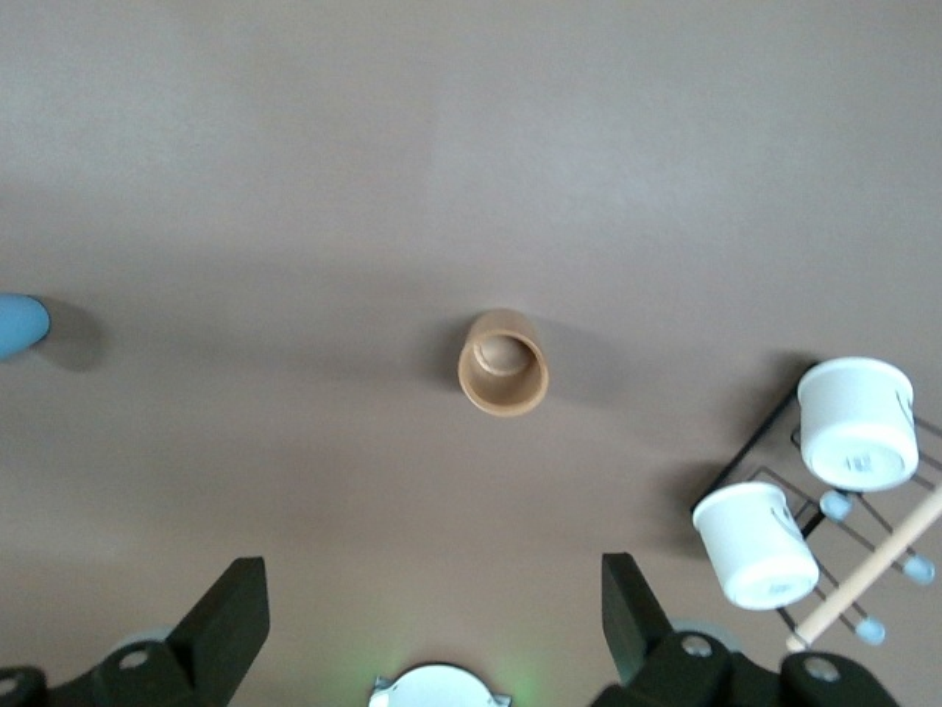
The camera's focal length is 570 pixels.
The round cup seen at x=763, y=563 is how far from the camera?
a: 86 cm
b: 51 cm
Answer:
b
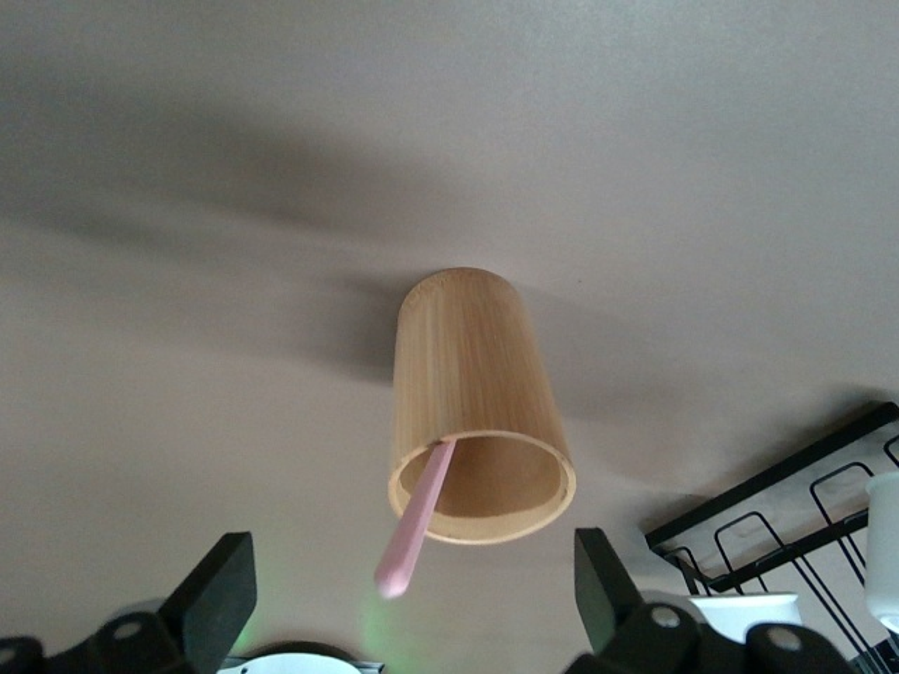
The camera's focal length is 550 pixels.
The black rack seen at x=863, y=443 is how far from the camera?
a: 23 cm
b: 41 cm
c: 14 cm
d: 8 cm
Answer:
b
